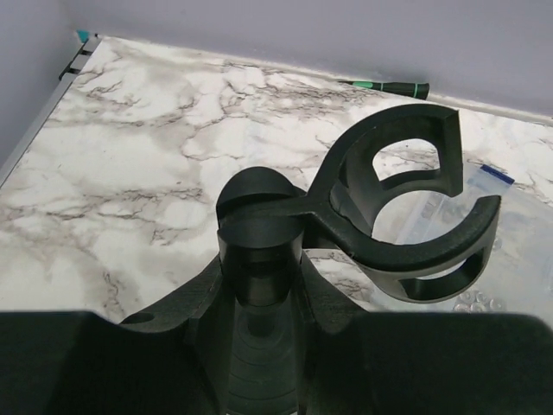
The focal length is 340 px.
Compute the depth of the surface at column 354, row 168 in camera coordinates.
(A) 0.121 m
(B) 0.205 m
A
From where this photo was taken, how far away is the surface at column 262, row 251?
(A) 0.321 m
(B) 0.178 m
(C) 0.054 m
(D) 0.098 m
D
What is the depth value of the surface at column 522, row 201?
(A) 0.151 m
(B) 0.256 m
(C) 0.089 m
B
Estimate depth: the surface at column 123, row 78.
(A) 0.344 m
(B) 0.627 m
A
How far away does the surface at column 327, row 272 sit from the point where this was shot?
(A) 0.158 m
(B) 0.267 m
B
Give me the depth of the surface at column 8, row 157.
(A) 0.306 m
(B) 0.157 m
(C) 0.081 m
A
